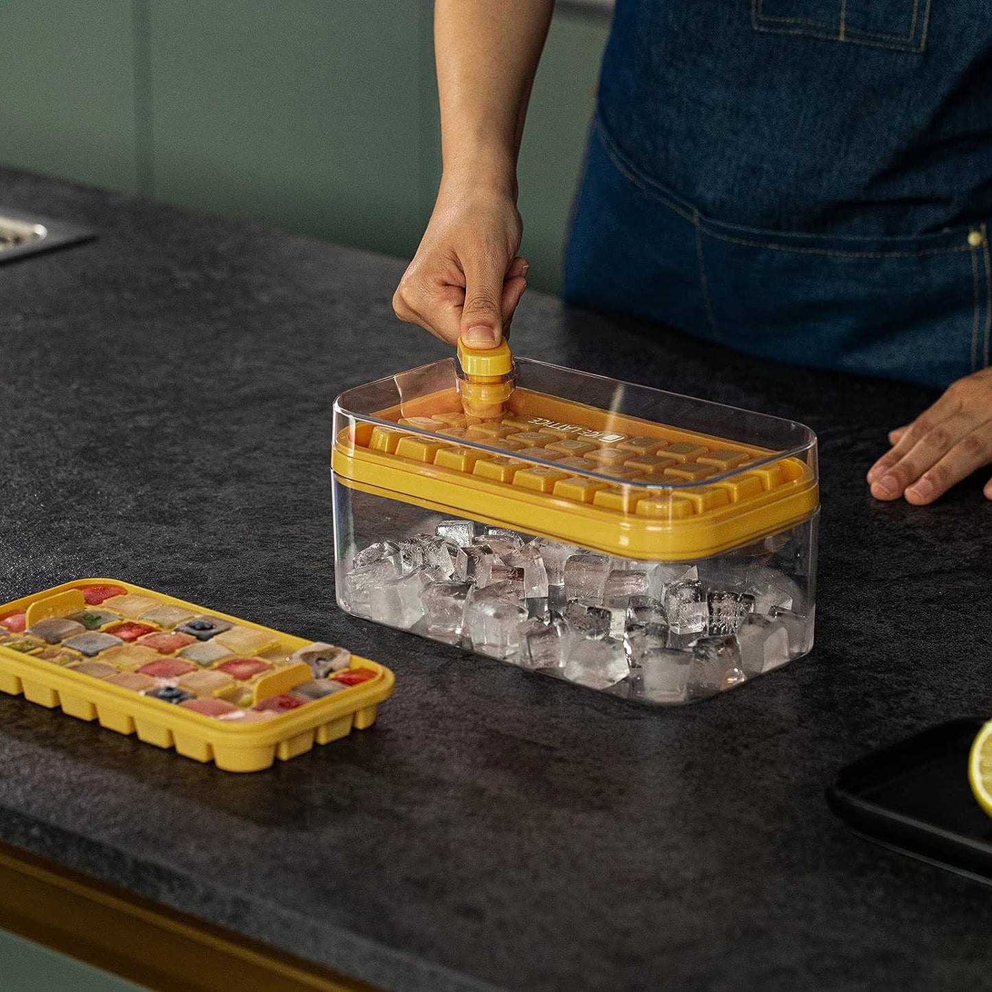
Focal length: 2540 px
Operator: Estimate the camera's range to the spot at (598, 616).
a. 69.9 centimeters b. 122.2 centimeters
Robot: b. 122.2 centimeters
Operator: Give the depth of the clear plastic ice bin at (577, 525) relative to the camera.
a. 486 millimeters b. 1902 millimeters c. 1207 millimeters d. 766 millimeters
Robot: c. 1207 millimeters
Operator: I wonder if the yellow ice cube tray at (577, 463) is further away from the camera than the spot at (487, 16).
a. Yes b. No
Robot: b. No
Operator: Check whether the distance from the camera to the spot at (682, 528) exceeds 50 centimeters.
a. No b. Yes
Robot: b. Yes
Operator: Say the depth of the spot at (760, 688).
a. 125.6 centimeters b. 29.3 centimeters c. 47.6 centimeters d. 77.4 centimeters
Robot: a. 125.6 centimeters
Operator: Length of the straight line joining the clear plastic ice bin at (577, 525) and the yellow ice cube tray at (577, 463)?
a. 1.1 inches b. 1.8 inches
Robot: b. 1.8 inches
